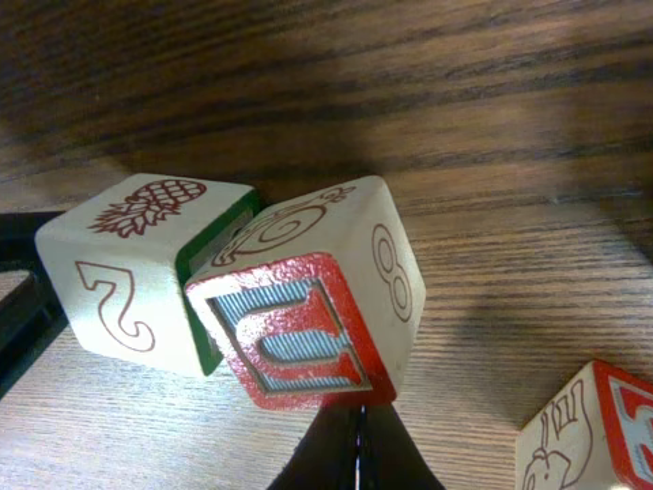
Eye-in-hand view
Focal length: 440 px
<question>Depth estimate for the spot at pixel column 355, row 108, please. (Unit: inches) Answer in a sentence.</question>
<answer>The z-distance from the camera to the spot at pixel column 355, row 108 is 3.2in.</answer>
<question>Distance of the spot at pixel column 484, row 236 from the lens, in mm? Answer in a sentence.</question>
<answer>The z-distance from the camera to the spot at pixel column 484, row 236 is 85mm.</answer>
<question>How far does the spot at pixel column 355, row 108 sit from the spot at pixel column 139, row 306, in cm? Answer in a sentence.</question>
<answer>The segment joining the spot at pixel column 139, row 306 and the spot at pixel column 355, row 108 has a length of 5.3cm.</answer>
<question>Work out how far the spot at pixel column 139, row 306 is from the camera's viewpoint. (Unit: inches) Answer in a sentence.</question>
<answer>The spot at pixel column 139, row 306 appears at a camera distance of 3.2in.</answer>
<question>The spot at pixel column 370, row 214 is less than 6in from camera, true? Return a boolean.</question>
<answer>True</answer>
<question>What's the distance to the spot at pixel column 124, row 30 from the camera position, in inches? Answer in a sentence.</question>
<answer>Looking through the camera, the spot at pixel column 124, row 30 is about 3.6in away.</answer>
